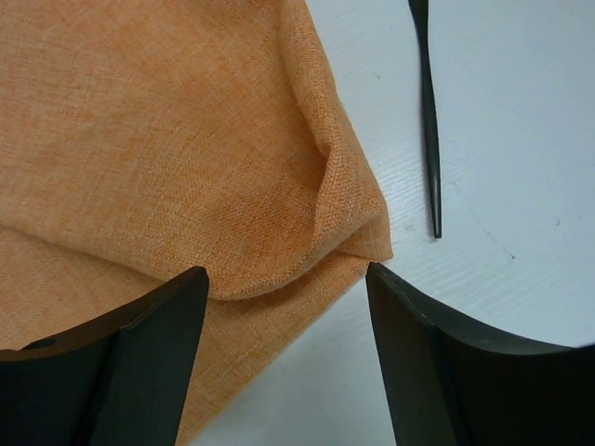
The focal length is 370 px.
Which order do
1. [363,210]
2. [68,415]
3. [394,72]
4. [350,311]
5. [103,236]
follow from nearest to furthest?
[68,415] → [363,210] → [103,236] → [350,311] → [394,72]

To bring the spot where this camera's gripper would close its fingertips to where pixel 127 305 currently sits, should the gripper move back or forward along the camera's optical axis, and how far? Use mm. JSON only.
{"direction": "back", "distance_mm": 48}

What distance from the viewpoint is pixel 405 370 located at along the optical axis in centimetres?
9.4

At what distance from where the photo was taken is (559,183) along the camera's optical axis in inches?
9.25

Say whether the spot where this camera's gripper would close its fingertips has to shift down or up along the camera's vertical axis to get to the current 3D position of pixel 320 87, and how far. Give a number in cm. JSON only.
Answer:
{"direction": "up", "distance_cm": 8.4}

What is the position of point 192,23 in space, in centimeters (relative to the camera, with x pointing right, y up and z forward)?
(-7.3, 13.9, 25.1)

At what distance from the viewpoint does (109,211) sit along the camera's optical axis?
0.687 feet

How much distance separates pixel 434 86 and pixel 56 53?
0.257 metres

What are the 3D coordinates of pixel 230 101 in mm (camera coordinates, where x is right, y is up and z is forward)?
(-45, 81, 239)

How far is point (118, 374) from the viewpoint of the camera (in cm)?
7.7

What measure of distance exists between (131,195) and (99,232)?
0.088 ft

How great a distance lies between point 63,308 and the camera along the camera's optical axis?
227 mm

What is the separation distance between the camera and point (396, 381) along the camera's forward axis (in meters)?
0.105

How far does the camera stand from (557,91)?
0.246m

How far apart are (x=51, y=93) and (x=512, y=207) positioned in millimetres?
309

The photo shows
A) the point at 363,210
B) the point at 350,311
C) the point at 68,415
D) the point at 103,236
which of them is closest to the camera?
the point at 68,415

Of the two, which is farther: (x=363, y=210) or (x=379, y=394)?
(x=379, y=394)

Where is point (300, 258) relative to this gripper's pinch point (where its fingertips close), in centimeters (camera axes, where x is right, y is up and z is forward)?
(0.6, 0.5, 0.4)

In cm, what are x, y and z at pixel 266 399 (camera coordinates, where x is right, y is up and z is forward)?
(-2.0, -10.5, 22.1)

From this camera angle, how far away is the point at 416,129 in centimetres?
24.5

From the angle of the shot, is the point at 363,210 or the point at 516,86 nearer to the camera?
the point at 363,210

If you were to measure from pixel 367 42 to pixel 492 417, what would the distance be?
10.12 inches

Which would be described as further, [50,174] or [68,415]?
[50,174]

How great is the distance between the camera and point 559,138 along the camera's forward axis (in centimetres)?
24.0

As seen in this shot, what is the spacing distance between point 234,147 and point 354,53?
112mm

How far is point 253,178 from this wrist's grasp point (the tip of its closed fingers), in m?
0.083

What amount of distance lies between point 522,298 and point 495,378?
0.206 metres
